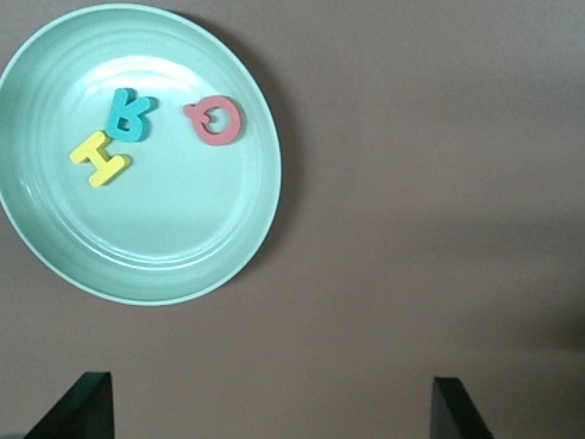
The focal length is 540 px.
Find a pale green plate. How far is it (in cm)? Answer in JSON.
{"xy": [161, 235], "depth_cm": 38.3}
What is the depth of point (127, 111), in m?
0.357
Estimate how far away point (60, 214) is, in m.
0.386
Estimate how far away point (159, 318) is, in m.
0.409
